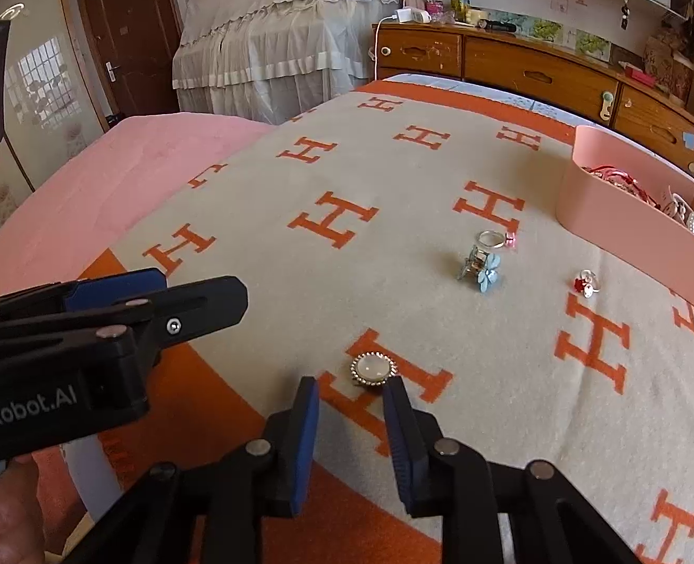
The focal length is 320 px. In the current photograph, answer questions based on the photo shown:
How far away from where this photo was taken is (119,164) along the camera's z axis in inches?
30.52

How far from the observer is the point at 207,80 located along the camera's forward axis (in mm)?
1427

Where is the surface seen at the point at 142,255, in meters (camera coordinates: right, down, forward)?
(-0.158, -0.023, 0.212)

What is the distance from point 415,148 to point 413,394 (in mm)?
221

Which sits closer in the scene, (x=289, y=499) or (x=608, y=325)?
(x=289, y=499)

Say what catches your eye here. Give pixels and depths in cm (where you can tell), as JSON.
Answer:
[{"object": "pink box", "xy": [632, 227]}, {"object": "blue flower clip", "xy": [481, 267], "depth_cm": 15.0}, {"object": "clear ring", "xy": [495, 240]}, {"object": "round white brooch", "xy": [373, 369], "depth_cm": 13.2}, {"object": "red ring", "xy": [586, 282]}]

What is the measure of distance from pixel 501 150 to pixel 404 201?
5.27 inches

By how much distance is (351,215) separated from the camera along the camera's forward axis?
0.677ft

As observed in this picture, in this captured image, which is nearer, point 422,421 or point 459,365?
point 422,421

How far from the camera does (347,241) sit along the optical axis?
190mm

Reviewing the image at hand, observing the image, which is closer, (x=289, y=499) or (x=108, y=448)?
(x=289, y=499)

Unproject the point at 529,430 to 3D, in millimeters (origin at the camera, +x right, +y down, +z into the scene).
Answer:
(75, 59, 105)

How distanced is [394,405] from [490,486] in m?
0.04

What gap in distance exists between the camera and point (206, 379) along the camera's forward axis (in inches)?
5.47

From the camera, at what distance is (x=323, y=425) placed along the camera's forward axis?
0.393 ft

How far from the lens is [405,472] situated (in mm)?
72

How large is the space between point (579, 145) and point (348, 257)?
229mm

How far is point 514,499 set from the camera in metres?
0.06
